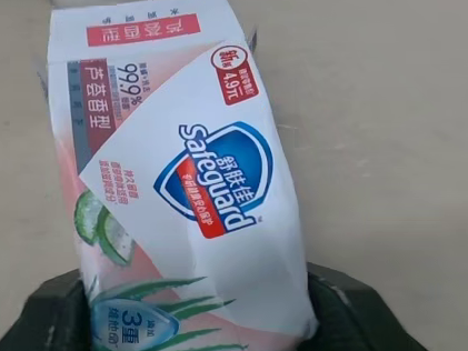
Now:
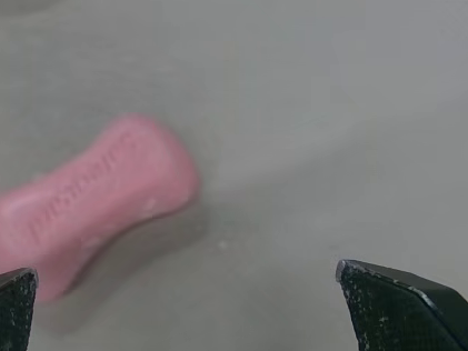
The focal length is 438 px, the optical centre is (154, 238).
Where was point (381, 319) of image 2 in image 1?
on the gripper
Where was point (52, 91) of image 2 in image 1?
hidden
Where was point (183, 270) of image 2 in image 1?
out of view
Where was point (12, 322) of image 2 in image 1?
on the gripper
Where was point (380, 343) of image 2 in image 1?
on the gripper
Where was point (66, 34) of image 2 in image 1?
hidden
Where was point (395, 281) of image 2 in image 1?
on the gripper
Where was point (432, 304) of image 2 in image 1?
on the gripper
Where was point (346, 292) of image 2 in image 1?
on the gripper
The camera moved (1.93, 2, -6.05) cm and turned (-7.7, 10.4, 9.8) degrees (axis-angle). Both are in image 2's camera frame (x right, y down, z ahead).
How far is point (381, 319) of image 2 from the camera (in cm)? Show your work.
Match in image 1: it moves with the camera, so can't triangulate
Depth ~ 8.3 cm
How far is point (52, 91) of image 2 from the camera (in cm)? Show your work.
Match in image 1: hidden, so can't triangulate
Depth ~ 20.2 cm
